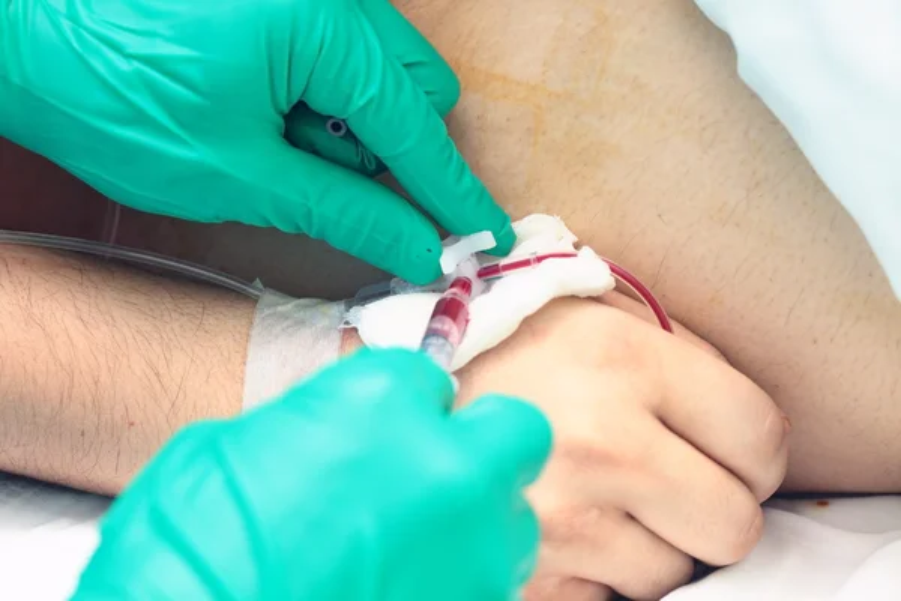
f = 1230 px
max dimension of the gauze pad (centimeters)	7.2
the gauze pad depth (centimeters)	35.5
